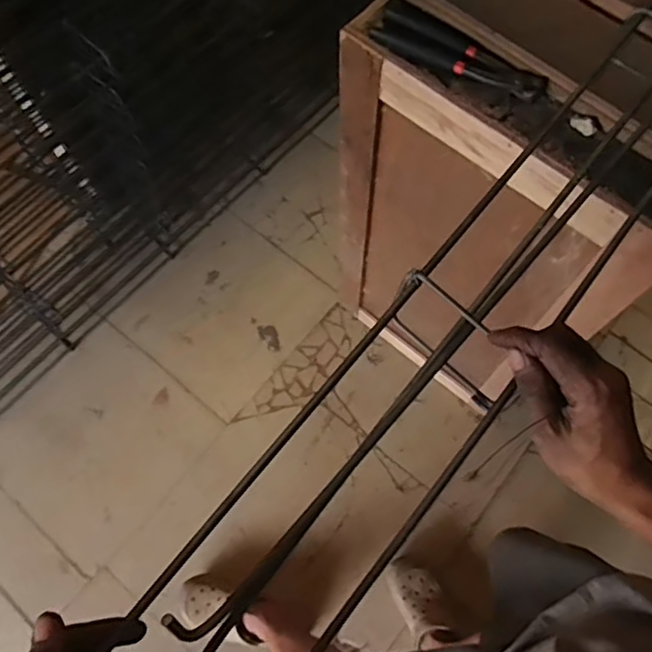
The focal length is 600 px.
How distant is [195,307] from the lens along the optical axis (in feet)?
5.27

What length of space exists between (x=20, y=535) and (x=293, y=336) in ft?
2.60

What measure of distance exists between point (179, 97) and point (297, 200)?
1.369 feet

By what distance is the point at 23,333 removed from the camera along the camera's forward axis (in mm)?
1572

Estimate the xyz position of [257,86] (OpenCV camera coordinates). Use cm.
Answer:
(-19.1, -66.1, 164.6)

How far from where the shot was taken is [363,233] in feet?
3.78

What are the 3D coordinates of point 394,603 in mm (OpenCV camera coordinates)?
(150, 609, 1328)

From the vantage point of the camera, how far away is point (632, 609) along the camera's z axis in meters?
0.49

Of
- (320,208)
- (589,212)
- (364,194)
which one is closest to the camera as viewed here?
(589,212)

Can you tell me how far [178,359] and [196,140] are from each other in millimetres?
629

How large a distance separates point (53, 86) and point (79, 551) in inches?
40.66

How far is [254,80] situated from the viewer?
1630mm

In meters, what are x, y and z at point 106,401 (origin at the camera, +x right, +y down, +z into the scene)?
(-0.556, 0.191, 1.529)

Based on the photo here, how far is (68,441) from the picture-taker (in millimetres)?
1505

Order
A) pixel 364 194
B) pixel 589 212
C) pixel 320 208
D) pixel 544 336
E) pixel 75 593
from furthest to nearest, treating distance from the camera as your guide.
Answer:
pixel 320 208 → pixel 75 593 → pixel 364 194 → pixel 589 212 → pixel 544 336

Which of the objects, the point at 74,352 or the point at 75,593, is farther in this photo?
the point at 74,352

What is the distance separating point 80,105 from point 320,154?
2.328 feet

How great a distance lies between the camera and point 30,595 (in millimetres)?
1356

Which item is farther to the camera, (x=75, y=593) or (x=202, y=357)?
(x=202, y=357)

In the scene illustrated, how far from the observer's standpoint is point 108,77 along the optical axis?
1089mm

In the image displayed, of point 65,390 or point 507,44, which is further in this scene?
point 65,390

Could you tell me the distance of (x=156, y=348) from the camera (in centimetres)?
156.6

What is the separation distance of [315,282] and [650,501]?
1300 millimetres
